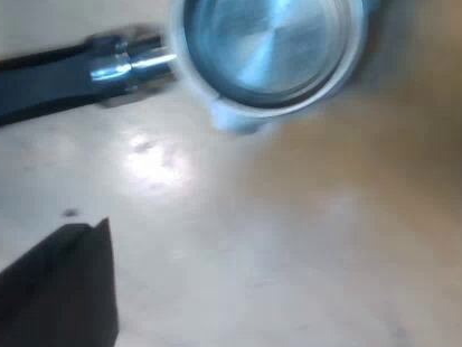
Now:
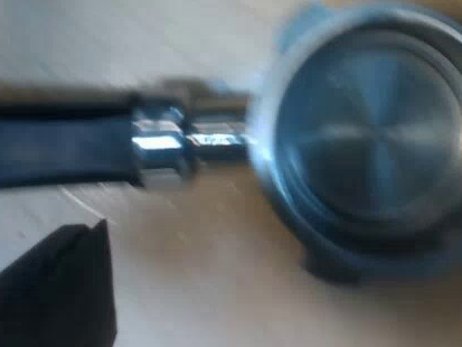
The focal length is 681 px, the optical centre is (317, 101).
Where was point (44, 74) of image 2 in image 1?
[28, 43]
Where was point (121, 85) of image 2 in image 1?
[86, 41]
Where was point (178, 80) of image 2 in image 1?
[127, 28]
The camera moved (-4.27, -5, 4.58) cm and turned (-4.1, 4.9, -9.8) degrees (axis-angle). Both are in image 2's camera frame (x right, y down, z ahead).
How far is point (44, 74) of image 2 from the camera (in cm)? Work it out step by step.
Match in image 1: (28, 43)
Lens distortion: small
Corrected for the turn = (28, 43) rotated by (4.1, -4.9, 9.8) degrees = (-28, -66)
Disparity in y = -66 - 74 = -140 px
Pixels from centre = -66 - 101 = -167 px
Depth = (focal length * move down - pixels from centre * move ahead) / disparity = (681 * (-5) - (-167) * 4.58) / (-140) = (-3405 - (-764.86)) / (-140) = -2640.14 / (-140) = 18.9 cm
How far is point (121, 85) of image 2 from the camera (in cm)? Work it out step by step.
Match in image 1: (86, 41)
Lens distortion: small
Corrected for the turn = (86, 41) rotated by (4.1, -4.9, 9.8) degrees = (35, -57)
Disparity in y = -57 - 85 = -142 px
Pixels from centre = -57 - 101 = -158 px
Depth = (focal length * move down - pixels from centre * move ahead) / disparity = (681 * (-5) - (-158) * 4.58) / (-142) = (-3405 - (-723.64)) / (-142) = -2681.36 / (-142) = 18.9 cm
